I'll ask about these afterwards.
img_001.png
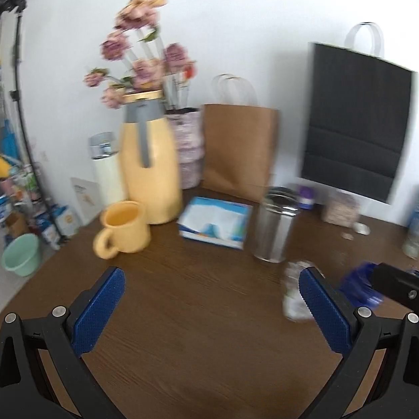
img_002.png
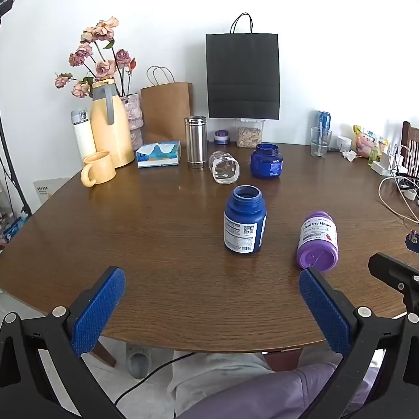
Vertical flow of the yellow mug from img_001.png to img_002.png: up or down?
Up.
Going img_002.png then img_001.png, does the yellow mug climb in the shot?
No.
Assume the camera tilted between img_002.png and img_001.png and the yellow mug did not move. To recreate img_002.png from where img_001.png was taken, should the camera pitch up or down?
Down.
